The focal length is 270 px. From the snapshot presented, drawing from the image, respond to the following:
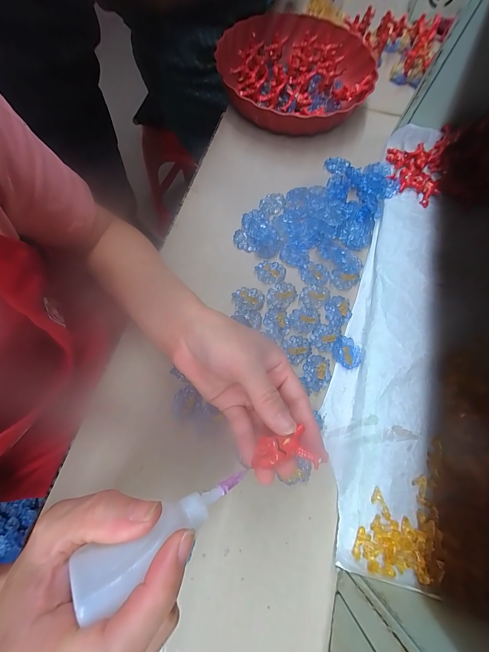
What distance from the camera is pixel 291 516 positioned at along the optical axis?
26.1 centimetres

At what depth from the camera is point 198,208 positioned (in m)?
0.374

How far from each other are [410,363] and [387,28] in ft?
1.902

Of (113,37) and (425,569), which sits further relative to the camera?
(113,37)

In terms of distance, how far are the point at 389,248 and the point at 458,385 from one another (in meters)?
0.177

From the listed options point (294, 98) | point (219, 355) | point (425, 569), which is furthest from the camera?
point (294, 98)

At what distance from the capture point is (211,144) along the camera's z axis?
1.354 feet

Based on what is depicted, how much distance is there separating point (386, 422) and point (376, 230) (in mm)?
241

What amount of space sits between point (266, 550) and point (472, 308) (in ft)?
1.120

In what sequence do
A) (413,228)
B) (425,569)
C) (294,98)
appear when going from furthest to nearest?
(294,98) > (413,228) > (425,569)

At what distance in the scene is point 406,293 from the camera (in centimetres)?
31.9

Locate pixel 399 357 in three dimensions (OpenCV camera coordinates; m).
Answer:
(0.170, 0.034, 0.292)

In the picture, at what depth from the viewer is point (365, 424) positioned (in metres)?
0.276

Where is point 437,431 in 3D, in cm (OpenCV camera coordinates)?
(19.6, 10.6, 27.1)

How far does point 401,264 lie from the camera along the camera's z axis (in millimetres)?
329

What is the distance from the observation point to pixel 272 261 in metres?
0.345

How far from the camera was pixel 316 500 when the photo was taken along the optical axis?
26.5 centimetres

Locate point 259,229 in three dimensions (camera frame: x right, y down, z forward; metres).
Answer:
(0.020, -0.126, 0.344)

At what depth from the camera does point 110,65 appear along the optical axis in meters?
0.629

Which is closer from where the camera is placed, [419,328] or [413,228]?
[419,328]

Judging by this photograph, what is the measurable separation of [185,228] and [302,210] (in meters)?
0.160

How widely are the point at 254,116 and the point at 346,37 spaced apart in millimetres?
203

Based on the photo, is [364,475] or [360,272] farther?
[360,272]
